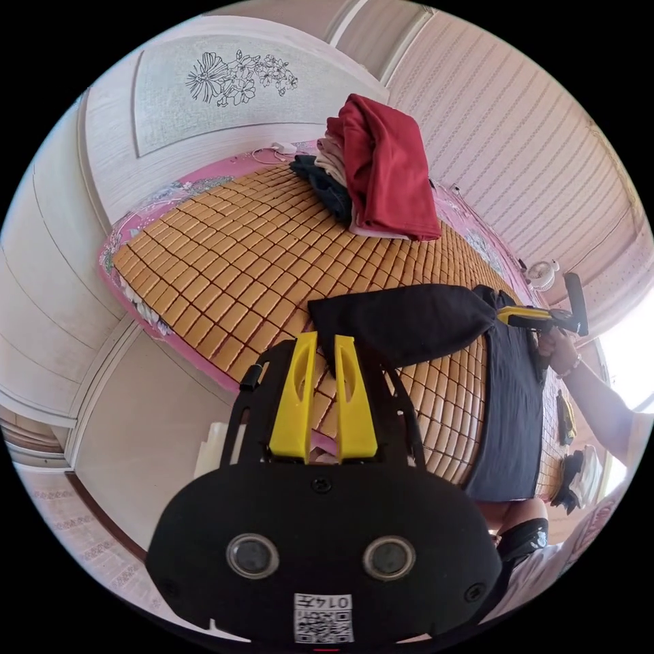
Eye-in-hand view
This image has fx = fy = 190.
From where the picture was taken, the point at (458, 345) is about 29.2cm away.
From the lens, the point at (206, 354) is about 18.8cm away.
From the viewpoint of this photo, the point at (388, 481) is 4.5cm away.
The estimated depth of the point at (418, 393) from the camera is 24.2cm.
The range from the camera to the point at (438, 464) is 21.0cm.
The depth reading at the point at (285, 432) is 6.4cm.
